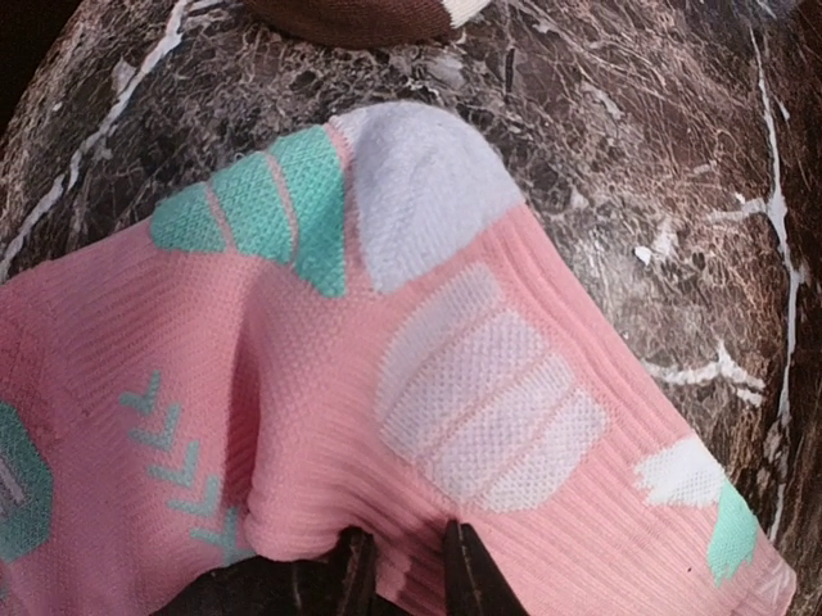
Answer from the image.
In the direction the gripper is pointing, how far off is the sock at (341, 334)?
0.008 meters.
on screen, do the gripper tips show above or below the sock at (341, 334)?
Below.
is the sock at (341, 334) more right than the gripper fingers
No.
